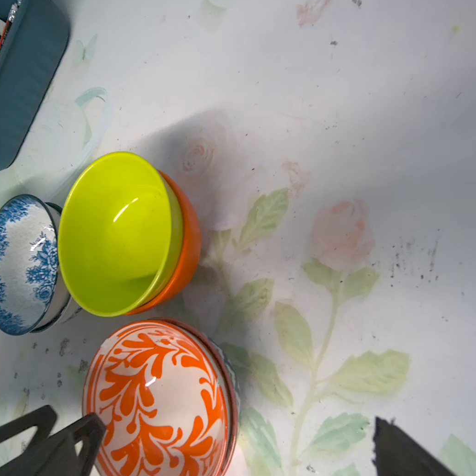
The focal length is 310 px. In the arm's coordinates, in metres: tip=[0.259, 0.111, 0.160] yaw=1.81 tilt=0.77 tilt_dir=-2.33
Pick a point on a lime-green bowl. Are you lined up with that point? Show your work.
Lime-green bowl: pixel (121, 229)
Where the gripper would land if it went straight down: (316, 370)
Error right in the picture ≈ -0.152 m
Error up in the picture ≈ 0.105 m
Picture right, in the arm's axes = (cos(yaw), sin(yaw)) = (cos(1.81), sin(1.81)) = (-0.237, 0.972)
Picture up, in the arm's axes = (-sin(yaw), cos(yaw)) = (-0.972, -0.237)
Move = error right × picture right + error up × picture up = -0.152 × (-0.237, 0.972) + 0.105 × (-0.972, -0.237) = (-0.066, -0.173) m
New position = tip + move = (0.259, 0.111) + (-0.066, -0.173) = (0.193, -0.062) m
Distance to move = √((-0.066)² + (-0.173)²) = 0.185 m
Lined up (within 0.02 m)? 0.185 ≥ 0.02, so no
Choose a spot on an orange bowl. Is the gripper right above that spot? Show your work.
Orange bowl: pixel (188, 258)
Where the gripper would land if it went straight down: (316, 370)
Error right in the picture ≈ -0.079 m
Error up in the picture ≈ 0.076 m
Picture right, in the arm's axes = (cos(yaw), sin(yaw)) = (cos(1.81), sin(1.81)) = (-0.237, 0.972)
Picture up, in the arm's axes = (-sin(yaw), cos(yaw)) = (-0.972, -0.237)
Move = error right × picture right + error up × picture up = -0.079 × (-0.237, 0.972) + 0.076 × (-0.972, -0.237) = (-0.055, -0.095) m
New position = tip + move = (0.259, 0.111) + (-0.055, -0.095) = (0.204, 0.016) m
Distance to move = √((-0.055)² + (-0.095)²) = 0.110 m
Lined up (within 0.02 m)? 0.110 ≥ 0.02, so no
